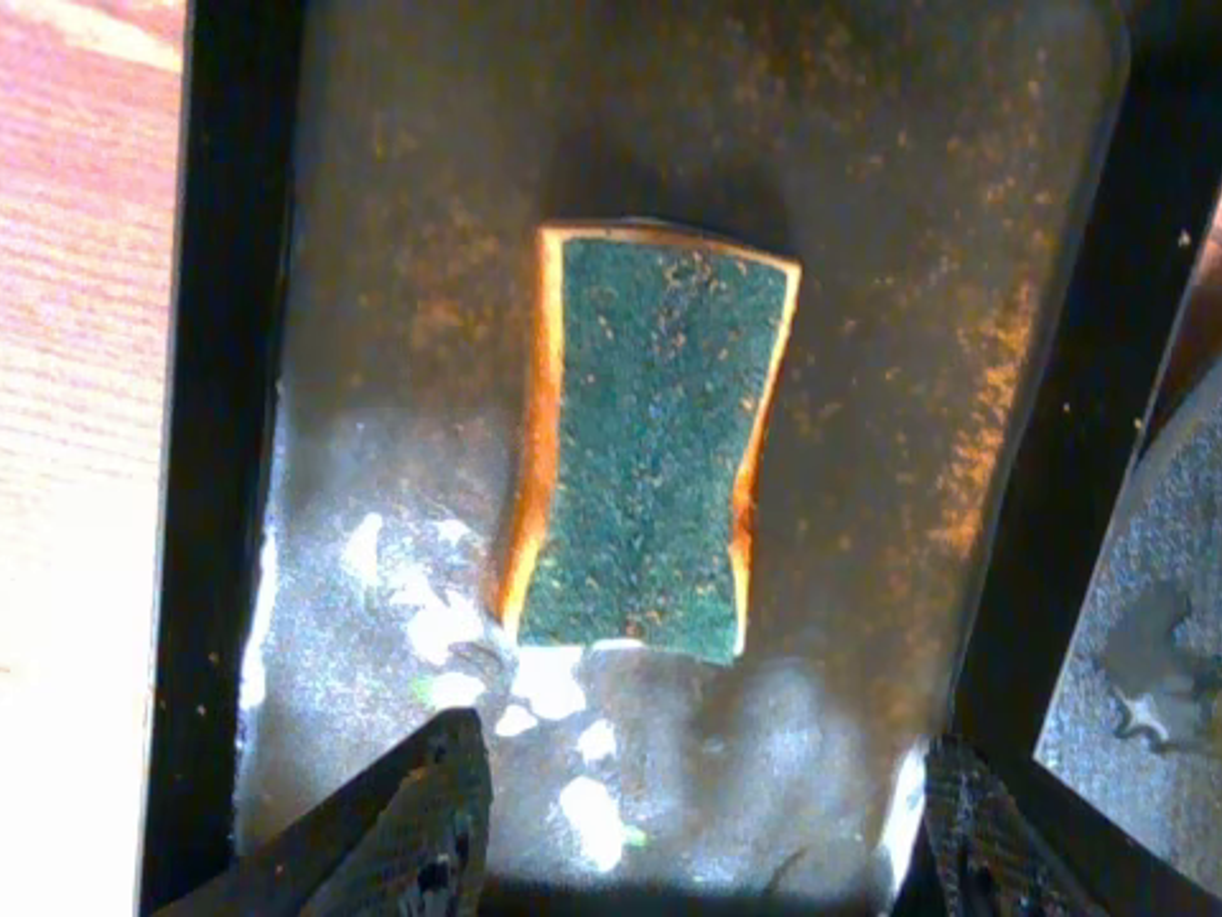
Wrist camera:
Q: What gripper opening do I need for the sponge at (665,304)?
A: 4.8cm
Q: Need the sponge at (665,304)'s length.
A: 8.6cm
Q: What's the depth to the sponge at (665,304)?
A: 16.3cm
